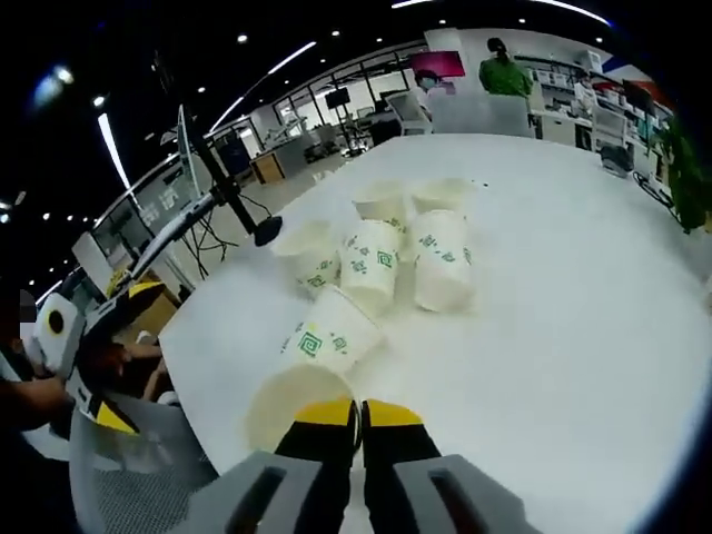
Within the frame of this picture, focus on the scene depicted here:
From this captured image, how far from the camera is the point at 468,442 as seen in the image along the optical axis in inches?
5.22

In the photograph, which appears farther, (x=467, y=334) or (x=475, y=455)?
(x=467, y=334)

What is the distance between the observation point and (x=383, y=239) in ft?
0.801

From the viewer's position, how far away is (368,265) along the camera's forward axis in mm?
223

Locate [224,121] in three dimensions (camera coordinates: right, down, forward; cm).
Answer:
(-346.0, -432.0, 425.4)

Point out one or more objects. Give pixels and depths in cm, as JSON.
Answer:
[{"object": "black stand", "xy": [235, 201], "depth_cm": 60.5}, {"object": "tipped cup", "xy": [328, 334], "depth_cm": 17.4}]

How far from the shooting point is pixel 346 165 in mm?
777

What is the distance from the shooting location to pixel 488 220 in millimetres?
307

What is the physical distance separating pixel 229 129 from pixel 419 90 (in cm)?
540.9

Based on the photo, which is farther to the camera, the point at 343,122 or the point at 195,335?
the point at 343,122

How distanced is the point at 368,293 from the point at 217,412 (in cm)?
22.7

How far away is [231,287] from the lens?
1.321ft

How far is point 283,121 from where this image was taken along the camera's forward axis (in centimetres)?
478.4

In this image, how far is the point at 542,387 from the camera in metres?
0.135

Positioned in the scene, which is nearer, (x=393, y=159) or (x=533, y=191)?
(x=533, y=191)

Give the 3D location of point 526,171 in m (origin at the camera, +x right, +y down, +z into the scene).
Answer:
(0.402, -0.272, 0.396)

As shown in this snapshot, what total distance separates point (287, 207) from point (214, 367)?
0.487 meters

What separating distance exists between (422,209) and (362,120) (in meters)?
5.125
